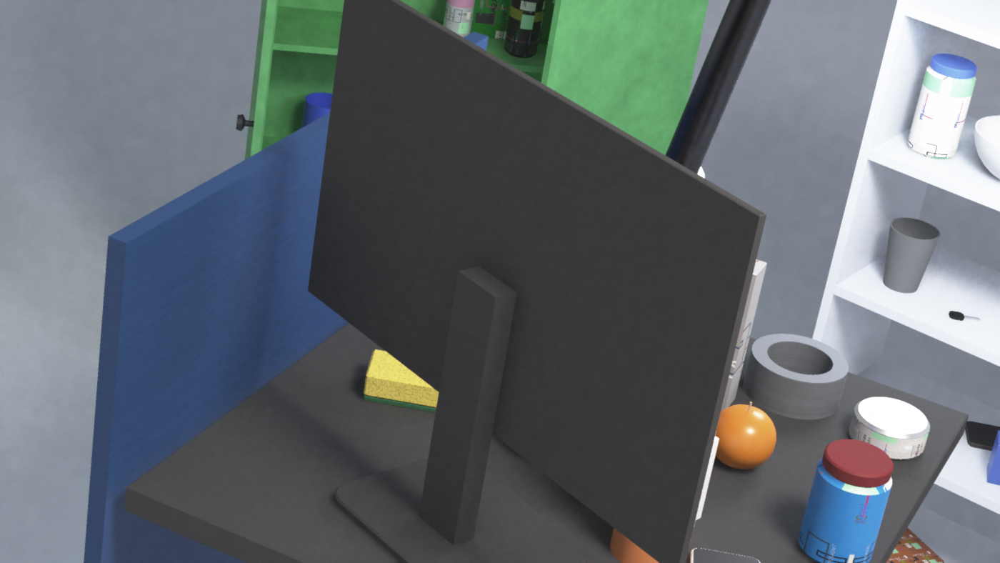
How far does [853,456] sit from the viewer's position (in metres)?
2.042

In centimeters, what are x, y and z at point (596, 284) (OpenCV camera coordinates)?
(8.3, 0.3, 179.2)

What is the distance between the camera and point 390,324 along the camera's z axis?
6.693 feet

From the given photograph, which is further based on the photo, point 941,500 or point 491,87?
point 941,500

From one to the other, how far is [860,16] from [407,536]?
4457 millimetres

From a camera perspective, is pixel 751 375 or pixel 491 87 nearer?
pixel 491 87

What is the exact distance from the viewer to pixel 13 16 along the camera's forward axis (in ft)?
16.821

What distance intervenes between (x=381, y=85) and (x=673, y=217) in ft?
1.316

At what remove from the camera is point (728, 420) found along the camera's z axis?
2.183m

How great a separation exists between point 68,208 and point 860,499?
8.404ft

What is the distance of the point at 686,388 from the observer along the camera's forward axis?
5.669 feet

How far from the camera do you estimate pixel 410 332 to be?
2017 mm

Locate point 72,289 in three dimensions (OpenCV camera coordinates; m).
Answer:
(-0.812, 0.016, 3.934)

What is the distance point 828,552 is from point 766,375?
316 millimetres

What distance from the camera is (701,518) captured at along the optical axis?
83.09 inches

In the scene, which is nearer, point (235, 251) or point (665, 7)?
point (235, 251)

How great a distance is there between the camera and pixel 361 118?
201.4 cm

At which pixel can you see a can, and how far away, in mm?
(890, 427), 2268 mm
